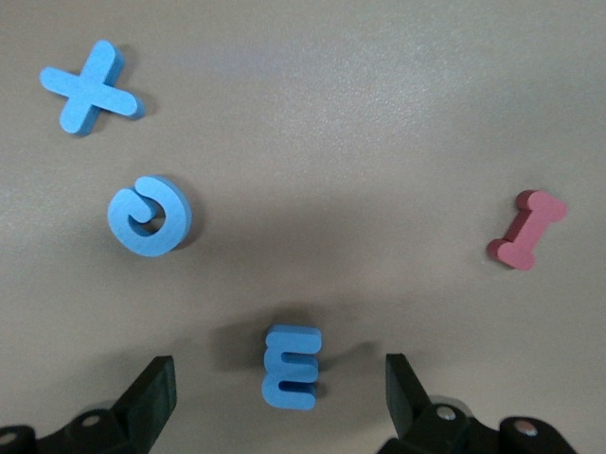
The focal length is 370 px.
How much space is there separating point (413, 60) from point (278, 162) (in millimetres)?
66

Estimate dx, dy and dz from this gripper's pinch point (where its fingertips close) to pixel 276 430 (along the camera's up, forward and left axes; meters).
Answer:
(-0.035, 0.007, 0.003)

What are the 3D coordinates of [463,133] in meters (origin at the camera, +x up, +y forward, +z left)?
(0.038, 0.148, -0.064)

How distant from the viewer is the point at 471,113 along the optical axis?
0.146 metres

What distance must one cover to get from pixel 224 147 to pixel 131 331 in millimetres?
92

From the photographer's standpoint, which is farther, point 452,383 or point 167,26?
point 452,383

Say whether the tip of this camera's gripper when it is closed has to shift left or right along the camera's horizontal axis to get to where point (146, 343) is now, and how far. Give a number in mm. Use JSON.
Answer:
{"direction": "left", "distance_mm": 60}

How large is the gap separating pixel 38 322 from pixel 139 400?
0.080m

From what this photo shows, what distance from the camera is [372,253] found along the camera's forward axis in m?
0.156

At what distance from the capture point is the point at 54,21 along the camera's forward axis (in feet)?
0.462

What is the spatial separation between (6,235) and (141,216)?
63 millimetres

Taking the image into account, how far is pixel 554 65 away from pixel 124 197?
0.178 meters

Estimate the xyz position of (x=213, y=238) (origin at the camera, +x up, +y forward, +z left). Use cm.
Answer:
(-0.4, 15.5, 3.9)

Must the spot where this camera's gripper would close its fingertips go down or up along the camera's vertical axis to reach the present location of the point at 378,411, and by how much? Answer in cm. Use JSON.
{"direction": "down", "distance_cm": 2.5}

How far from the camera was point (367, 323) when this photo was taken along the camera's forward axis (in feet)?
0.529

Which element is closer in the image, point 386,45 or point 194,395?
point 386,45

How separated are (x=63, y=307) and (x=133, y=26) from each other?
12.2 centimetres

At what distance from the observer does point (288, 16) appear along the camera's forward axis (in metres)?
0.140

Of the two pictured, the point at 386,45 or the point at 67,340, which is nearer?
the point at 386,45

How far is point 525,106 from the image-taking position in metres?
0.146

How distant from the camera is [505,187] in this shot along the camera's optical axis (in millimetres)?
151

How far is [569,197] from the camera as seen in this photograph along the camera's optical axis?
152 millimetres

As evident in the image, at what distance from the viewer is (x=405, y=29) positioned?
0.141m

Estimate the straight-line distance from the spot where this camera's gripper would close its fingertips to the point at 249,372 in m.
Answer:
0.015

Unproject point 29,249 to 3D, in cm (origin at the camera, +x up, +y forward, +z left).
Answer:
(-0.9, 15.6, 11.8)
